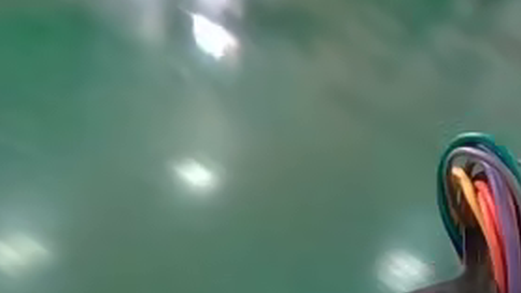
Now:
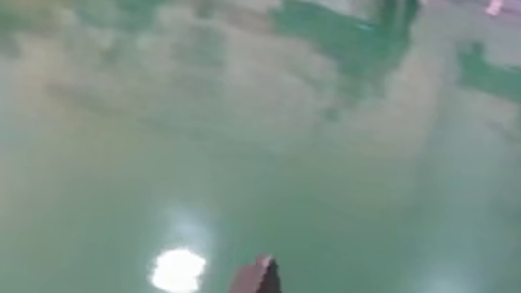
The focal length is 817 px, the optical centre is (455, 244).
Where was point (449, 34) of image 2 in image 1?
out of view
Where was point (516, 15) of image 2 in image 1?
out of view
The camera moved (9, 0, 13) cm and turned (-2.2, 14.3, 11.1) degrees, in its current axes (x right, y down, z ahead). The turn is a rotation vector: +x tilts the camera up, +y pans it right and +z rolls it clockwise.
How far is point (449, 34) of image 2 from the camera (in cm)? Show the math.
Same point in image 1: out of view, so can't triangulate
Depth by eye ≈ 410.5 cm
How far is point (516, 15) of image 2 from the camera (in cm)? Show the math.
Same point in image 1: out of view, so can't triangulate
Depth by eye ≈ 471.5 cm
